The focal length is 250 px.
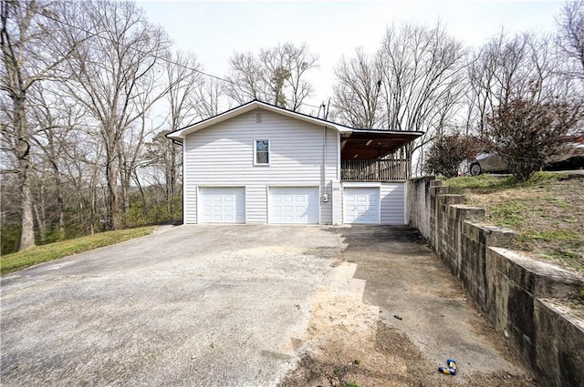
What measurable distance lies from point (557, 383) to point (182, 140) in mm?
13268

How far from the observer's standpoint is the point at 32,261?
6629 mm

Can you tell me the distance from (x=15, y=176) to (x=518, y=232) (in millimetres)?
16411

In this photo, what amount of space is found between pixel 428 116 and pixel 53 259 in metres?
25.2

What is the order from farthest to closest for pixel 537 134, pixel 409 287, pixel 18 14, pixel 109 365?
pixel 18 14, pixel 537 134, pixel 409 287, pixel 109 365

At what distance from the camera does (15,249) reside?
12.8 metres

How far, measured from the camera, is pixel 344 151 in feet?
53.0

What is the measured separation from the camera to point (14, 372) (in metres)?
2.29

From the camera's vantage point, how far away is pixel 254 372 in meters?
2.08

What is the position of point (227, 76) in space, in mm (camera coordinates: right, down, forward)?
(-5910, -10814, 22719)

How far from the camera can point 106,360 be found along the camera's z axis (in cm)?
235

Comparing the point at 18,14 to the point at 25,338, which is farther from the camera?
the point at 18,14

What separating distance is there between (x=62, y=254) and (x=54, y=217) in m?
12.3

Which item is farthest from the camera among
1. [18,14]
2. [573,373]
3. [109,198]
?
[109,198]

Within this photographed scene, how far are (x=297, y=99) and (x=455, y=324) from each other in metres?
23.7

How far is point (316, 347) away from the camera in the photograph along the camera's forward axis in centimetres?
238

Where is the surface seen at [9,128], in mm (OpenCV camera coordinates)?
(-10430, -2393, 9133)

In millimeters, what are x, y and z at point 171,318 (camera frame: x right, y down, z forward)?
(-1501, 1552, 3070)

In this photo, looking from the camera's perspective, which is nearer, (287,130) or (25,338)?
(25,338)

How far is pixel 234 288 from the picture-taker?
396cm

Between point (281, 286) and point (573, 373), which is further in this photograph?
point (281, 286)

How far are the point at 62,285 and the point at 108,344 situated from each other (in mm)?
3012

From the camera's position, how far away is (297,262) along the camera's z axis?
531 centimetres
